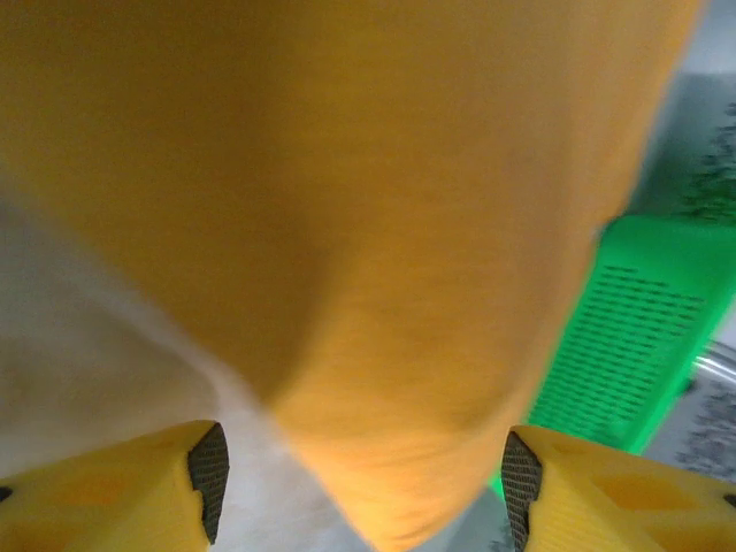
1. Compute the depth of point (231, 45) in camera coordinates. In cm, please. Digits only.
6.3
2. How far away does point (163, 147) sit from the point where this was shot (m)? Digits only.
0.062
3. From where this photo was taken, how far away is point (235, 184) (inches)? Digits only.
2.9
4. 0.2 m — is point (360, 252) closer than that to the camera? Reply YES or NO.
YES
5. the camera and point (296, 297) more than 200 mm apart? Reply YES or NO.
NO
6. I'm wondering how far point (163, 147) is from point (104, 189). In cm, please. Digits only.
1.0
